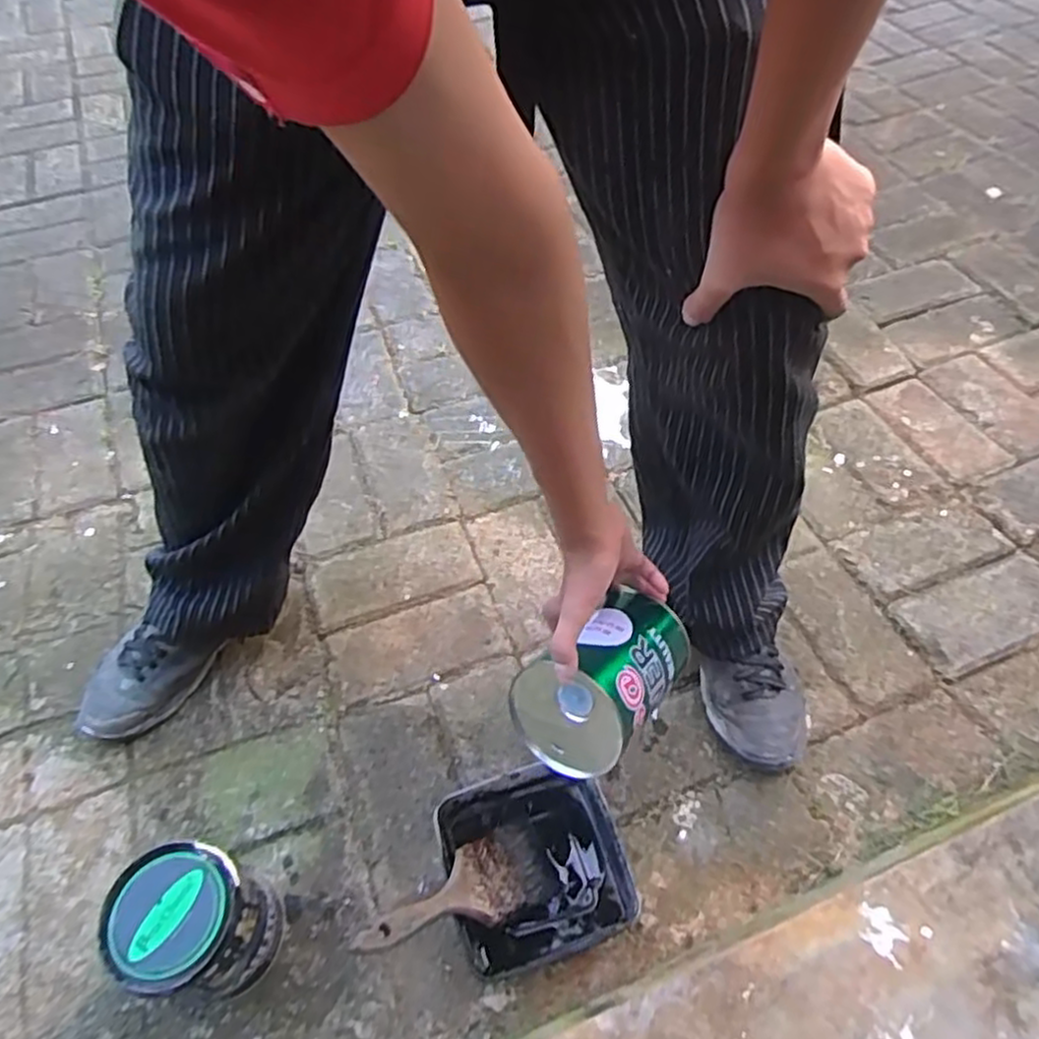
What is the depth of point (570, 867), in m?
0.67
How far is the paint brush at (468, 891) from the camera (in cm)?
63.6
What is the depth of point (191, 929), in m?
0.57
